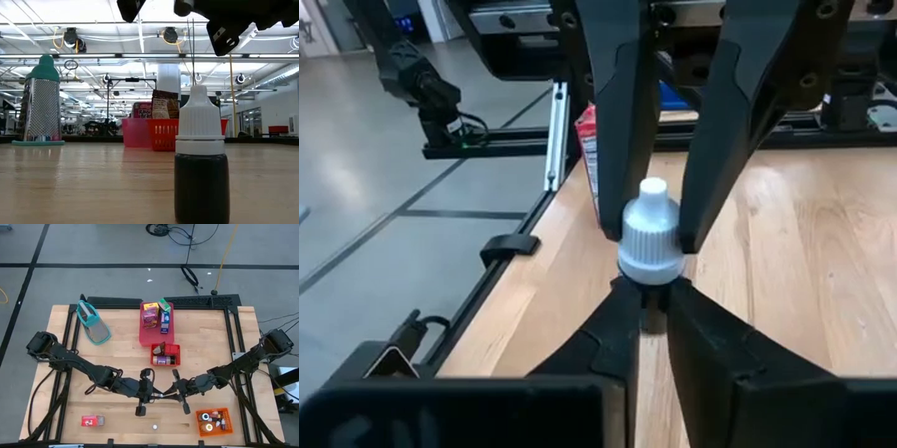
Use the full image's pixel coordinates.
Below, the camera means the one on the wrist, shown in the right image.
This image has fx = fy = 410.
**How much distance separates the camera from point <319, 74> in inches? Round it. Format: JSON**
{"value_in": 212}

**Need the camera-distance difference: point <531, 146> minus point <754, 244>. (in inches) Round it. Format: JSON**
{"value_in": 10}

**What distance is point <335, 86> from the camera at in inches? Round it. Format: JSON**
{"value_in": 206}

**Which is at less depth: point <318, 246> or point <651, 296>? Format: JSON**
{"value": "point <651, 296>"}

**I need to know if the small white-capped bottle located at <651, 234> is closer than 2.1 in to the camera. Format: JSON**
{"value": false}

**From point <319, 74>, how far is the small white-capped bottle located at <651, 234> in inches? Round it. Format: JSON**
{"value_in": 265}

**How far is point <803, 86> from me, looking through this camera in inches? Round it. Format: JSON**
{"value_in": 5}

